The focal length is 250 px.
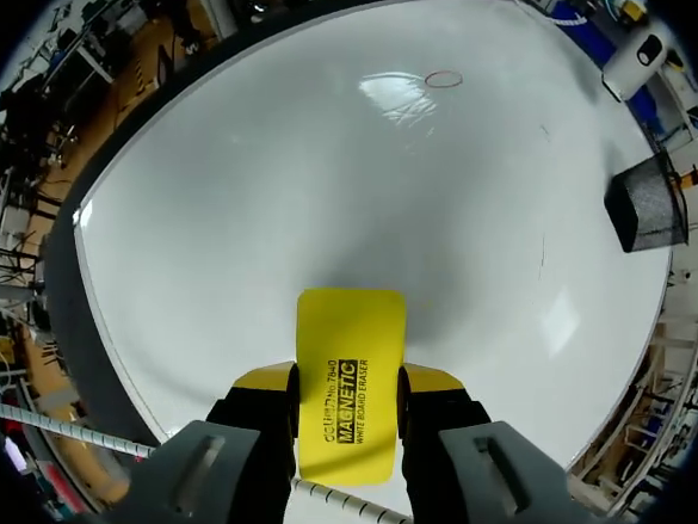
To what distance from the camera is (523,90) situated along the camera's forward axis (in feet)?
0.542

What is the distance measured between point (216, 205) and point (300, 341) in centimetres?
11.3

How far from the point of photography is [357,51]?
0.548ft

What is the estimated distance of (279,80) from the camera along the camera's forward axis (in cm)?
16.4

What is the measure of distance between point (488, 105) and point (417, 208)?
0.128 metres

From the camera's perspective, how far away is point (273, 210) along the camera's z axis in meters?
0.152

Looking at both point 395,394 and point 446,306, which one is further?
point 446,306

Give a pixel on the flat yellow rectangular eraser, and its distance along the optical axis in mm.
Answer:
(351, 325), 103 mm

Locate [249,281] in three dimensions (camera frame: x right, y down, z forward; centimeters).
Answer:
(-6.1, 1.2, 14.8)

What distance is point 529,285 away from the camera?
5.79 inches

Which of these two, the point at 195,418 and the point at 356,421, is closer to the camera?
the point at 356,421

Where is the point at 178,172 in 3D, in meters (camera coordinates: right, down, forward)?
(-0.135, -0.070, 0.156)

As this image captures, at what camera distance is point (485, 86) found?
16.4 centimetres

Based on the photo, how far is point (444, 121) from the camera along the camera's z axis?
159 millimetres

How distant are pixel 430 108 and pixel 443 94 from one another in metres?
0.023

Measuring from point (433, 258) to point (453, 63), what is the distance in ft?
0.624

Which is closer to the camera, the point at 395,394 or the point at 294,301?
the point at 395,394

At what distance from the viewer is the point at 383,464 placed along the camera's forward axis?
0.089 m
